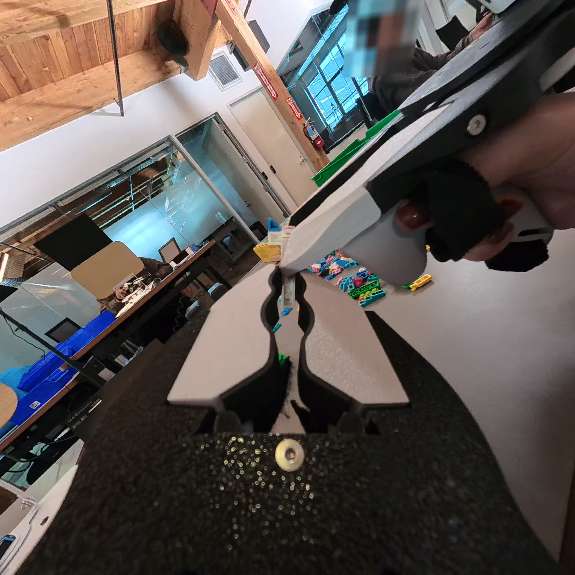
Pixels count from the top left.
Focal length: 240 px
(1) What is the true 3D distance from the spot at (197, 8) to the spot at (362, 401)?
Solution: about 482.4 centimeters
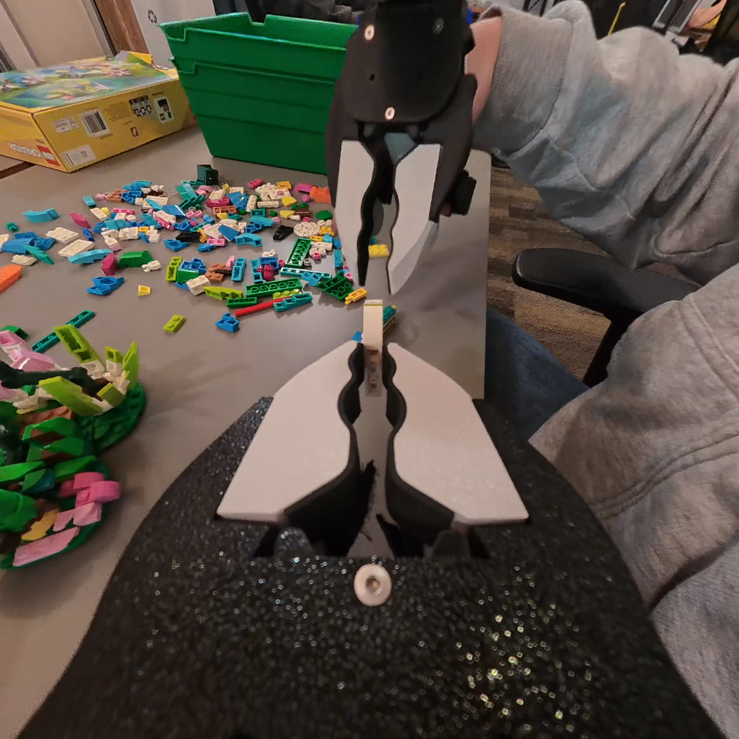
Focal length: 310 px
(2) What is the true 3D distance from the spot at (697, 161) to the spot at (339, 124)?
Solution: about 26.8 centimeters
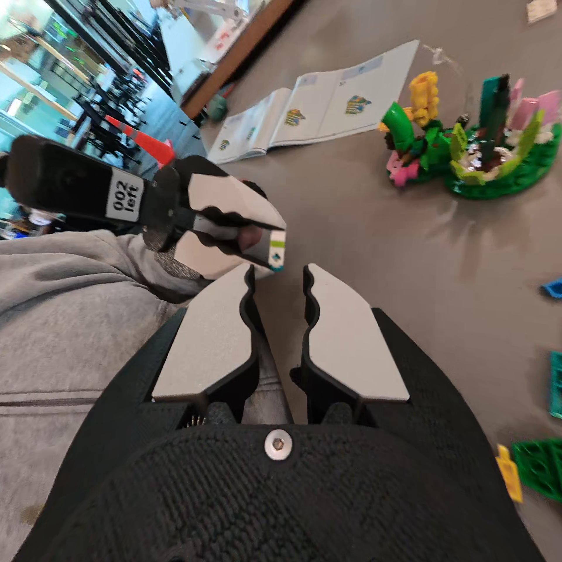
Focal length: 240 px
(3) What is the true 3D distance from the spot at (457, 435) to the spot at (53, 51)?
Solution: about 627.9 centimeters
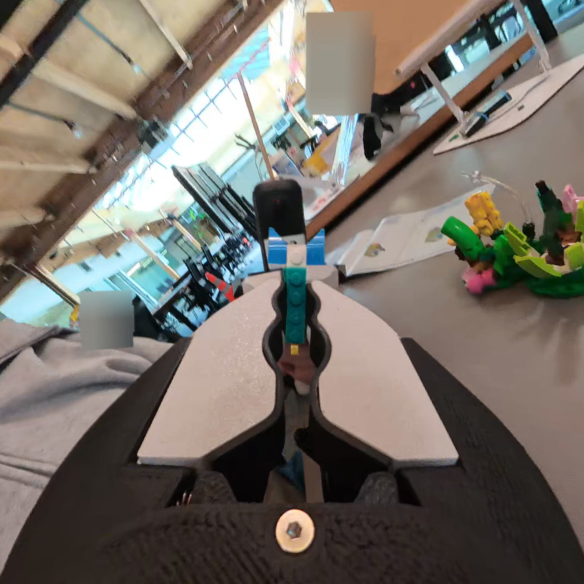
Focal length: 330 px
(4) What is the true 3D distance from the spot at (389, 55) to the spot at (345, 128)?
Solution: about 30.0 centimeters
